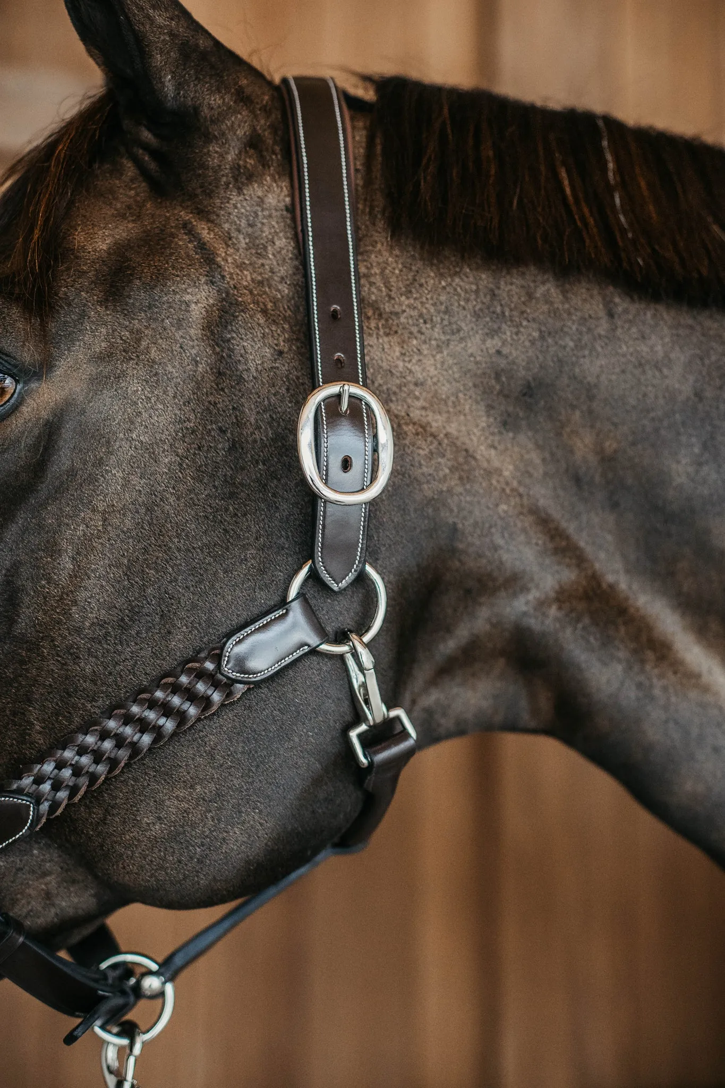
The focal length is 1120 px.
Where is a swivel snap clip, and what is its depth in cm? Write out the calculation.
Pixel: (368, 698)
Opposite edges: (356, 635), (368, 765)
Size in the image = √((368 − 356)² + (765 − 635)²) = 131 px
Real size ≈ 6.4 cm
Depth = focal length × real size ÷ size in the image = 1120 × 6.4 ÷ 131 = 54.7 cm
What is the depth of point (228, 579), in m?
0.54
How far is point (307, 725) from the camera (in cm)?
55.0
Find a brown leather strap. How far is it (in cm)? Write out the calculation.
Pixel: (331, 315)
Opposite edges: (317, 81), (348, 581)
Size in the image = √((348 − 317)² + (581 − 81)²) = 501 px
Real size ≈ 24.2 cm
Depth = focal length × real size ÷ size in the image = 1120 × 24.2 ÷ 501 = 54.1 cm
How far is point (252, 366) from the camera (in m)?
0.55
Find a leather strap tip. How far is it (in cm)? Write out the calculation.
Pixel: (272, 642)
Opposite edges: (222, 673), (315, 615)
Size in the image = √((315 − 222)² + (673 − 615)²) = 110 px
Real size ≈ 5.3 cm
Depth = focal length × real size ÷ size in the image = 1120 × 5.3 ÷ 110 = 54.0 cm
